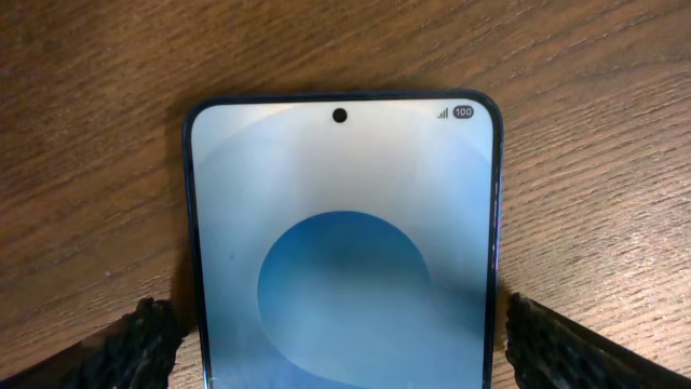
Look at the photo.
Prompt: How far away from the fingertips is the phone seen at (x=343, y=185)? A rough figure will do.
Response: About 0.04 m from the phone seen at (x=343, y=185).

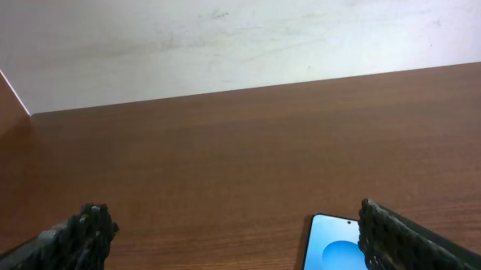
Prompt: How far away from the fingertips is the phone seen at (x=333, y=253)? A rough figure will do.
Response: About 0.20 m from the phone seen at (x=333, y=253).

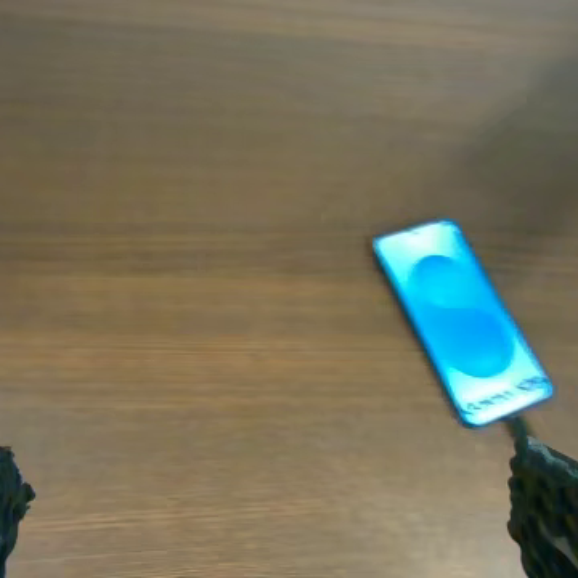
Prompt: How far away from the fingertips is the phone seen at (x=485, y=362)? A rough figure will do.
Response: About 0.32 m from the phone seen at (x=485, y=362).

